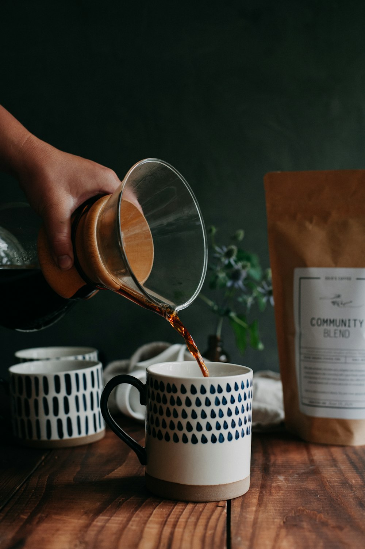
**Which one is farther, camera-wise: the white ceramic mug at pixel (x=192, y=429) or the linen cloth napkin?**
The linen cloth napkin

**Along the viewing direction, how far away is the spot at pixel (x=164, y=273)? In cm, please.**
62.3 centimeters

**What depth would a depth sensor at the camera report for the spot at pixel (x=235, y=448)? In cm, please.**
55.7 centimeters

**distance from camera to the spot at pixel (x=27, y=434)? In cm, please.**
67.4 centimeters

**I want to know how far the spot at pixel (x=133, y=246) is from the camera. In cm, please.**
60.1 centimeters

**Can you measure the linen cloth napkin at pixel (x=179, y=353) to the white ceramic mug at pixel (x=192, y=429)? In cm, please.**
28.4 centimeters

**Tell me how far it is between the spot at pixel (x=164, y=273) and the spot at pixel (x=133, y=246). In cm, please.**
4.0 centimeters

**How much is the distance from the spot at pixel (x=235, y=448) to the spot at pixel (x=27, y=434)? In cm, please.**
21.2 centimeters

